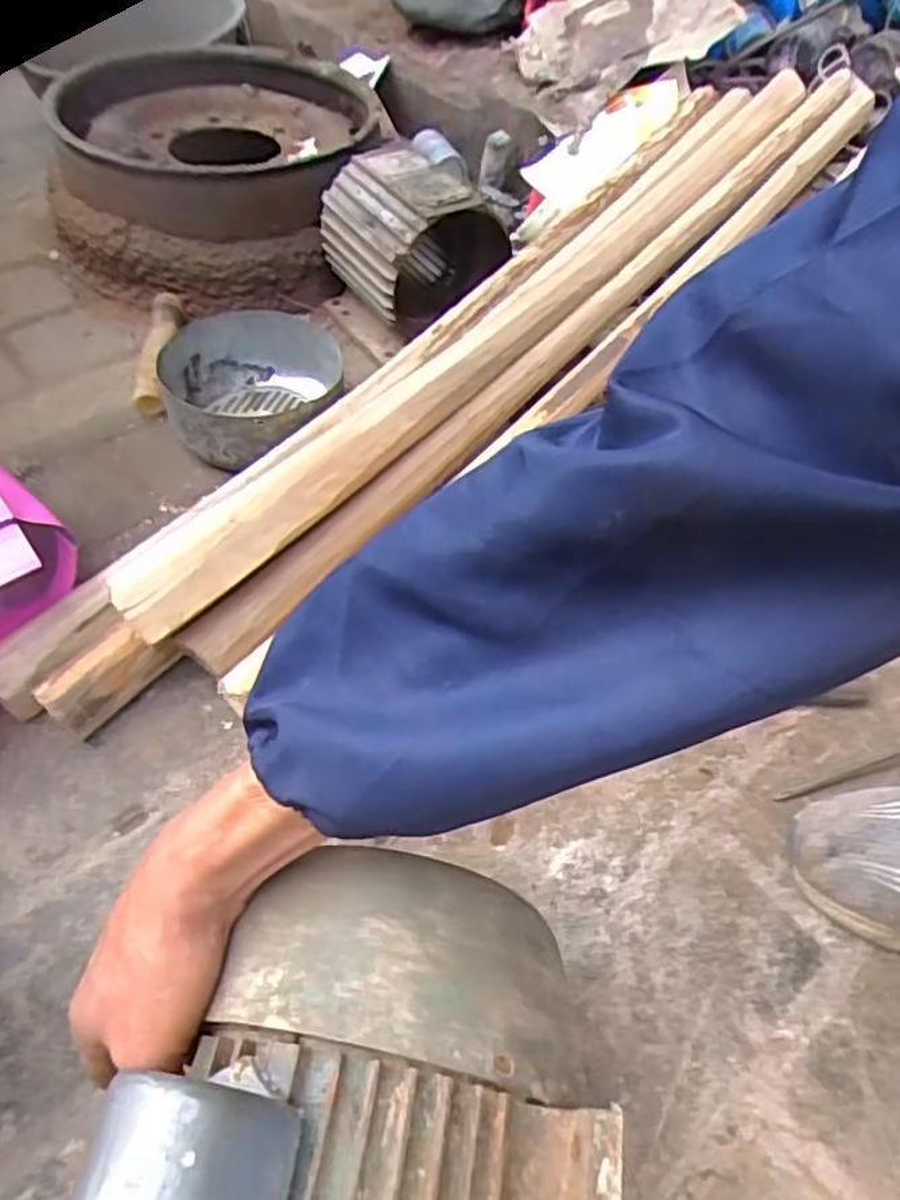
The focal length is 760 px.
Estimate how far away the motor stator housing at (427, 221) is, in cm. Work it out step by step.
Edge pixels: (351, 158), (463, 298)
Real size ≈ 19.7 cm
Apparent size = √((463 - 351)² + (298 - 158)²) = 179 px
Depth = focal length × real size / apparent size = 760 × 19.7 / 179 = 83.6 cm
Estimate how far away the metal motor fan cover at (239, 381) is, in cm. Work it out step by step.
Edge pixels: (156, 377), (344, 377)
Real size ≈ 18.6 cm
Apparent size = 344 - 156 = 188 px
Depth = focal length × real size / apparent size = 760 × 18.6 / 188 = 75.2 cm
